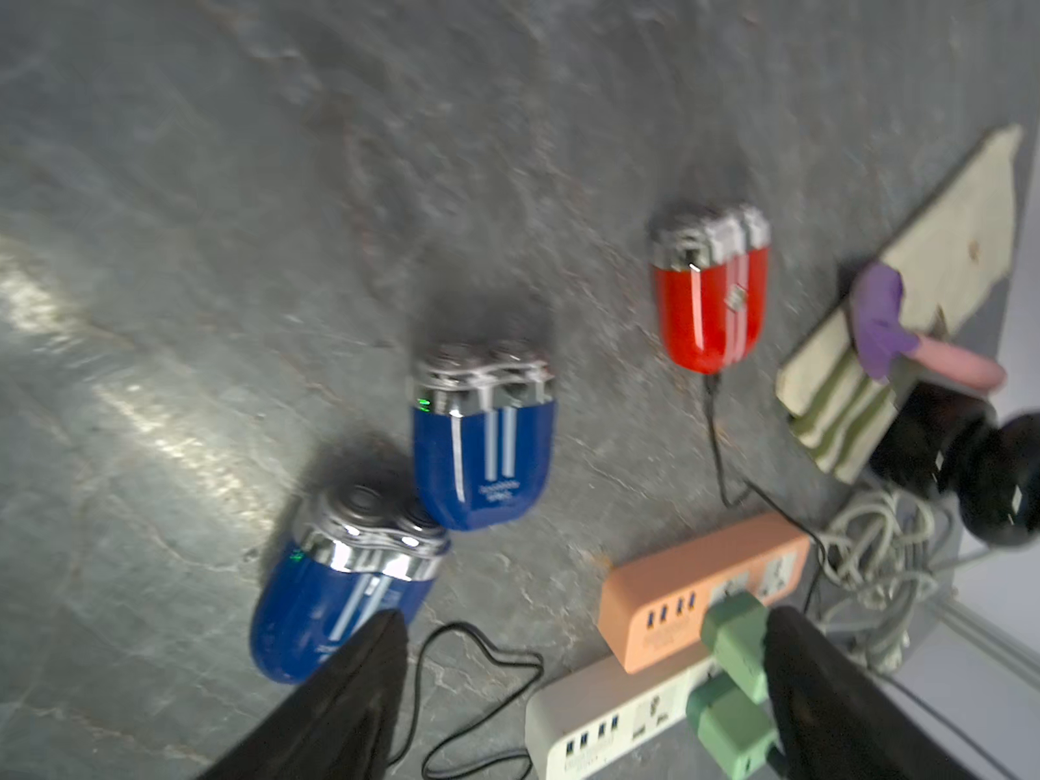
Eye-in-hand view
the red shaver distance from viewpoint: 18.4 cm
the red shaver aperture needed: 5.1 cm
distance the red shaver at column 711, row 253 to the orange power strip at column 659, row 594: 17.9 cm
